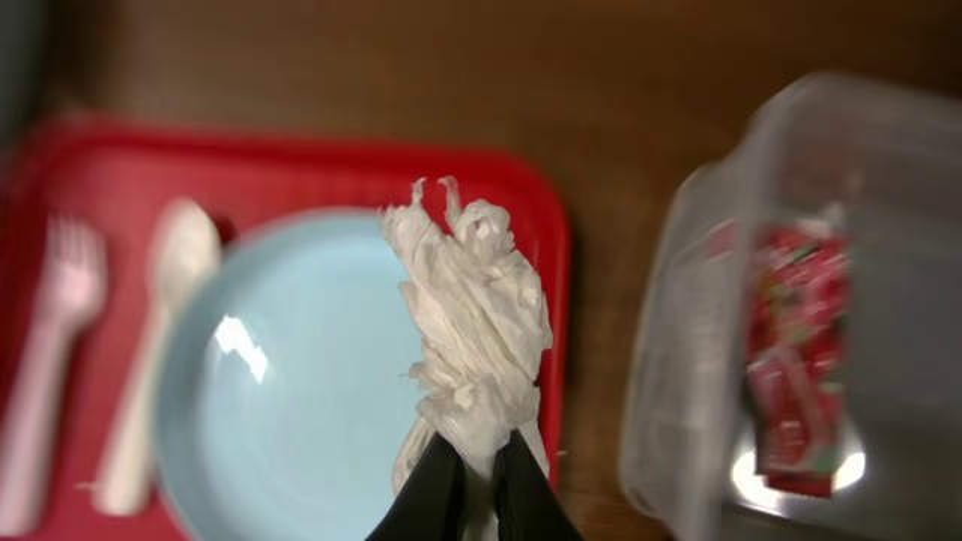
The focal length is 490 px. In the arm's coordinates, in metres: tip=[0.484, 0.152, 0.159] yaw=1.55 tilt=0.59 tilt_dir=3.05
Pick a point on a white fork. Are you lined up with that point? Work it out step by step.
White fork: at (71, 292)
Spot straight below the gripper: (460, 385)
Offset right in the image ≈ -0.200 m
Offset up in the image ≈ 0.045 m
Image right, in the arm's axes = (cos(yaw), sin(yaw)) = (cos(1.55), sin(1.55)) = (0.021, 1.000)
Image up, in the arm's axes = (-sin(yaw), cos(yaw)) = (-1.000, 0.021)
Move = offset right × image right + offset up × image up = -0.200 × (0.021, 1.000) + 0.045 × (-1.000, 0.021) = (-0.049, -0.199) m
Target = tip + move = (0.484, 0.152) + (-0.049, -0.199) = (0.435, -0.047) m
Length of the move = √((-0.049)² + (-0.199)²) = 0.205 m
Lined up (within 0.02 m)? 0.205 ≥ 0.02, so no
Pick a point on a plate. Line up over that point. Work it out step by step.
Plate: at (289, 397)
Spot straight below the gripper: (460, 385)
Offset right in the image ≈ -0.087 m
Offset up in the image ≈ -0.007 m
Image right, in the arm's axes = (cos(yaw), sin(yaw)) = (cos(1.55), sin(1.55)) = (0.021, 1.000)
Image up, in the arm's axes = (-sin(yaw), cos(yaw)) = (-1.000, 0.021)
Move = offset right × image right + offset up × image up = -0.087 × (0.021, 1.000) + (-0.007) × (-1.000, 0.021) = (0.005, -0.087) m
Target = tip + move = (0.484, 0.152) + (0.005, -0.087) = (0.489, 0.065) m
Length of the move = √(0.005² + (-0.087)²) = 0.087 m
Lined up before the move (within 0.02 m)? 0.087 ≥ 0.02, so no
